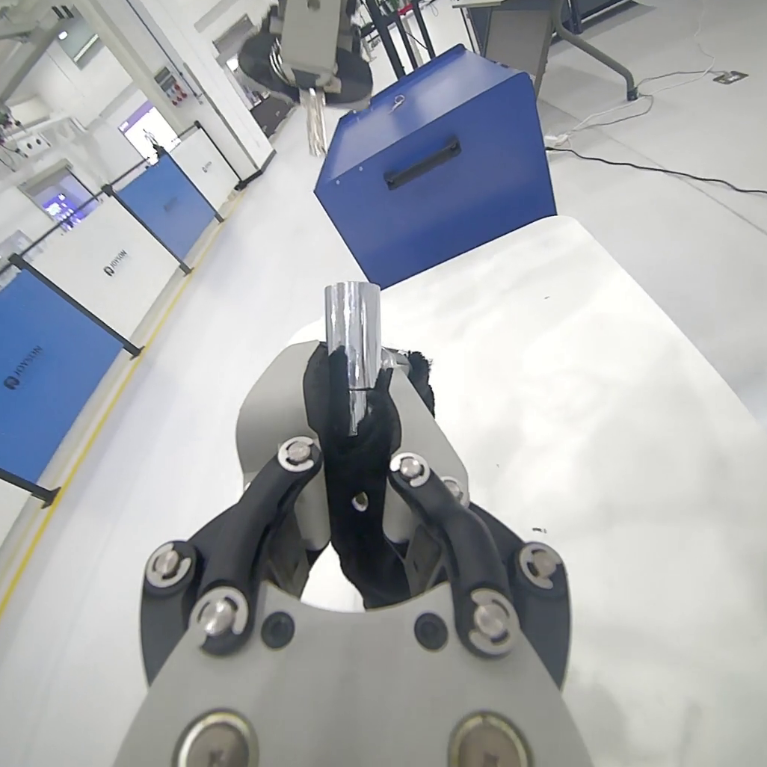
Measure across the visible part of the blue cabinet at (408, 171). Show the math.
Physical span: about 40.6 cm
Endpoints: (323, 209), (537, 116)
Span in the image = sqrt((537 - 323)^2 + (209 - 116)^2) = 233 px
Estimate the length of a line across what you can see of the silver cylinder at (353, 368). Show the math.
Physical span: about 5.1 cm
Endpoints: (351, 281), (355, 431)
Span in the image = sqrt((355 - 351)^2 + (431 - 281)^2) = 150 px
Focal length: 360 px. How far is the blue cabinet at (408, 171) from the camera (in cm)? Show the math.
Distance from the camera = focal length * physical span / span in the image = 360 * 40.6 / 233 = 62.7 cm
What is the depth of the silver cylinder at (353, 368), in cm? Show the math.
Distance from the camera = focal length * physical span / span in the image = 360 * 5.1 / 150 = 12.2 cm
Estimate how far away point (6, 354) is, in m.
2.384
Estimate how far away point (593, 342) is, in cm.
42.8
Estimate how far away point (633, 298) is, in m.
0.436
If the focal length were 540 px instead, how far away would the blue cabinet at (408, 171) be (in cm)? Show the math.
Distance from the camera = focal length * physical span / span in the image = 540 * 40.6 / 233 = 94.1 cm
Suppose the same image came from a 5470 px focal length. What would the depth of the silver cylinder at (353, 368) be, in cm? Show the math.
Distance from the camera = focal length * physical span / span in the image = 5470 * 5.1 / 150 = 186.0 cm
